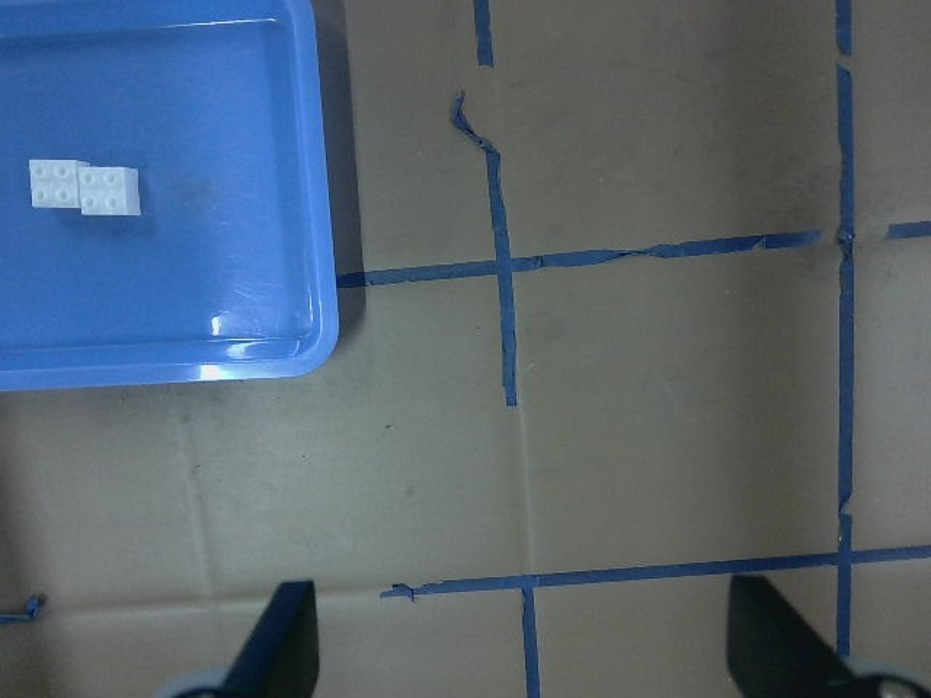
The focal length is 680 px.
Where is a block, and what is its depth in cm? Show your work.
Pixel: (53, 178)
Edge pixels: (58, 160), (58, 207)
Size in the image = 207 - 160 = 47 px
Actual size ~ 3.1 cm
Depth = focal length * actual size / size in the image = 680 * 3.1 / 47 = 44.9 cm
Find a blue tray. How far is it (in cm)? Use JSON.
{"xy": [195, 93], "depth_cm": 46.3}
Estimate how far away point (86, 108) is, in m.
0.467
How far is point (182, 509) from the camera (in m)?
0.515
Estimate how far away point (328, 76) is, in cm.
45.9
